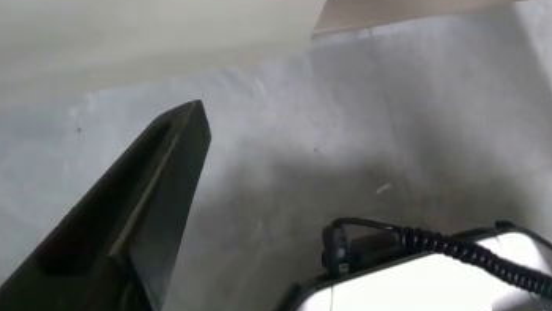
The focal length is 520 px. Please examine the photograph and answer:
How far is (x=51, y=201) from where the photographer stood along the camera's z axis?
68.5cm

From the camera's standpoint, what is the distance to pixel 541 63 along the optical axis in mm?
725

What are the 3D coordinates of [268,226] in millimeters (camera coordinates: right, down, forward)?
(-5, 96, 713)

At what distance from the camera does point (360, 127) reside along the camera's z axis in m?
0.709

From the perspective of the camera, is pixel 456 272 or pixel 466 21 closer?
pixel 456 272

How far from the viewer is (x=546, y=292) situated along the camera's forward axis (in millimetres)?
507

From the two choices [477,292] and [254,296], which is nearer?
[477,292]

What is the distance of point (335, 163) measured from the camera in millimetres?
711

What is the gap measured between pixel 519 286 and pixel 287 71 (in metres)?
0.398

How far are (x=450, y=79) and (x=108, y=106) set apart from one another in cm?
46.4

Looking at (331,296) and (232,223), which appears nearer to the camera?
(331,296)

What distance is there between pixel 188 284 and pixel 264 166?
186 mm

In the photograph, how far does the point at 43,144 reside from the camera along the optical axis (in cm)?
67.7

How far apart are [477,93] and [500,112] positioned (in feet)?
0.158

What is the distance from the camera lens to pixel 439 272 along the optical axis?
511 millimetres

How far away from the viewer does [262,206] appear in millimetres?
710

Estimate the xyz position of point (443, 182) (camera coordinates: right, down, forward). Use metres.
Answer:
(0.248, 0.039, 0.723)

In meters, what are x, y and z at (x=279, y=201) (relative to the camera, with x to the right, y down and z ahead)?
(0.010, 0.062, 0.711)

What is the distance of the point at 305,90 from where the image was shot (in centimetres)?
70.2

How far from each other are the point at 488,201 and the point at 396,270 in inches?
12.00

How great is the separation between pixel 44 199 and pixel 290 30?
40.2 centimetres
